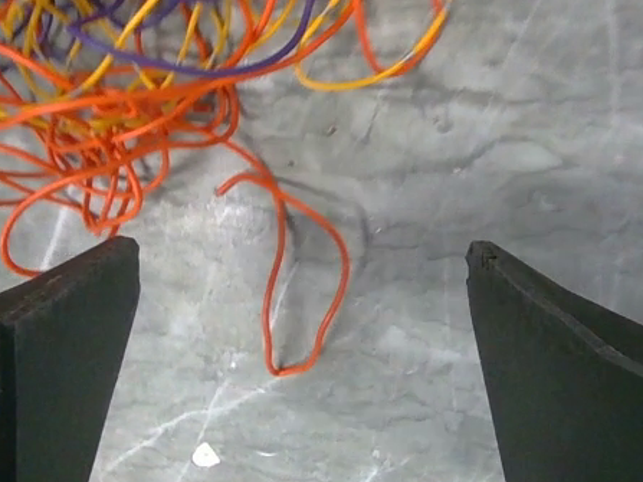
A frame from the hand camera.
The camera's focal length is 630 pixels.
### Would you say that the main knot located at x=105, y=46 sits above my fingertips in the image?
Yes

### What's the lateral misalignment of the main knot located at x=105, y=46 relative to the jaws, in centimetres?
Left: 5.4 centimetres

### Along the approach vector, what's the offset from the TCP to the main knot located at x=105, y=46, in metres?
0.054 metres

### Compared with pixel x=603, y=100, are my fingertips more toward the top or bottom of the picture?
Bottom

